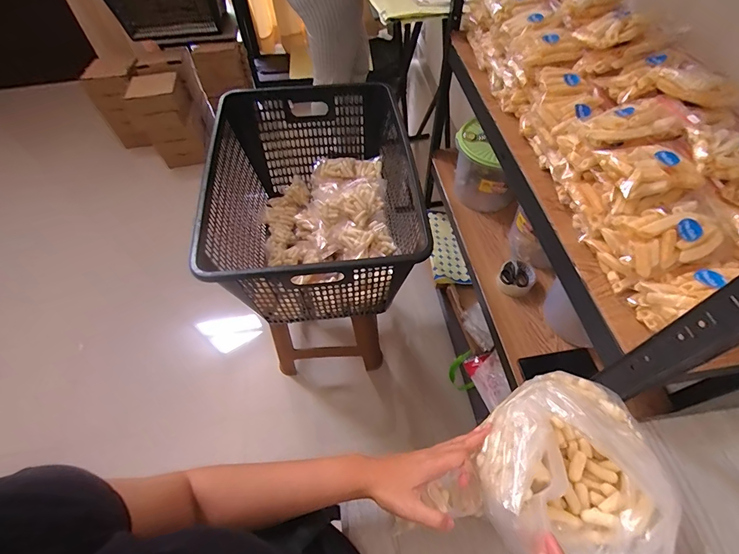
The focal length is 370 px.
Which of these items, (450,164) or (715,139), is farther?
(450,164)

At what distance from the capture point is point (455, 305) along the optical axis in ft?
4.413

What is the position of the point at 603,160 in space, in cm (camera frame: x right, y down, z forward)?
(32.8, -16.4, 52.5)

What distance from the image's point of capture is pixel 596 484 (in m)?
0.414

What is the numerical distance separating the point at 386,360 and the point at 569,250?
152.6 cm

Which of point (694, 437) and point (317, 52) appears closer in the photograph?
point (694, 437)

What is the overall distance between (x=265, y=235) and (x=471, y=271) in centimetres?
60.0

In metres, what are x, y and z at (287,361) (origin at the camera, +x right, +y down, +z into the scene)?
(-0.281, 0.290, 1.286)

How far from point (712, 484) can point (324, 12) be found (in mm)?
1711

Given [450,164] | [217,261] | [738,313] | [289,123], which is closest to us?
[738,313]

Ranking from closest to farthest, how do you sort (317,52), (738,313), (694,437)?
1. (738,313)
2. (694,437)
3. (317,52)

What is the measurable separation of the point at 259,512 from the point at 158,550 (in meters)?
0.155

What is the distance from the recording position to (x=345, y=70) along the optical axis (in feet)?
5.335

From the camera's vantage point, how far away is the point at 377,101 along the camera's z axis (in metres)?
1.047

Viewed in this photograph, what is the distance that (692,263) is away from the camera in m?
0.485

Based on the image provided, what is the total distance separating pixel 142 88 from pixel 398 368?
192.4 centimetres

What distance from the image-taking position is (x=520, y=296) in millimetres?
953

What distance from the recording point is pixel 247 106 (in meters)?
1.017

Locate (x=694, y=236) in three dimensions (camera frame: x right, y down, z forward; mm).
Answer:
(406, -51, 466)

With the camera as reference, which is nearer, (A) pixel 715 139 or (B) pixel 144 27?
(A) pixel 715 139

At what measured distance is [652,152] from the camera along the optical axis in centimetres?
51.3

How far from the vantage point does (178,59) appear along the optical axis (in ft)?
6.567

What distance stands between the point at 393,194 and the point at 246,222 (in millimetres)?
398
